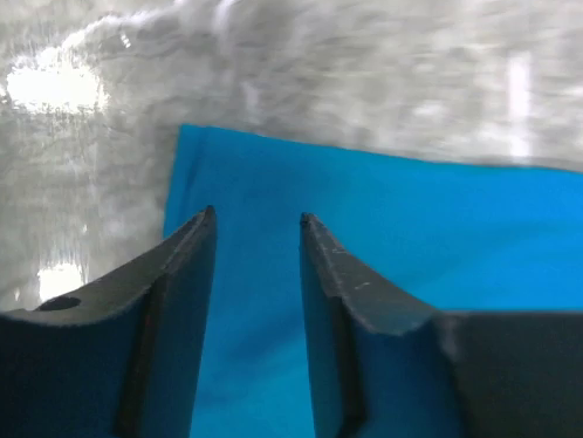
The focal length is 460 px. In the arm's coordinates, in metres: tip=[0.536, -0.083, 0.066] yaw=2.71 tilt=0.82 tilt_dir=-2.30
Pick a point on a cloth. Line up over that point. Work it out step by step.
Cloth: at (467, 235)
Going straight down, the gripper lands at: (232, 201)
Gap right in the picture: about 0.114 m
Gap up in the picture: about -0.021 m
Picture right, in the arm's axes = (cos(yaw), sin(yaw)) = (cos(2.71), sin(2.71)) = (-0.908, 0.418)
Picture up, in the arm's axes = (-sin(yaw), cos(yaw)) = (-0.418, -0.908)
Move = gap right * picture right + gap up * picture up = 0.114 * (-0.908, 0.418) + (-0.021) * (-0.418, -0.908) = (-0.095, 0.067) m
Target = tip + move = (0.536, -0.083) + (-0.095, 0.067) = (0.441, -0.016) m
Length of the move = sqrt((-0.095)^2 + 0.067^2) = 0.116 m
Lined up before moving (within 0.02 m)? 0.116 >= 0.02, so no
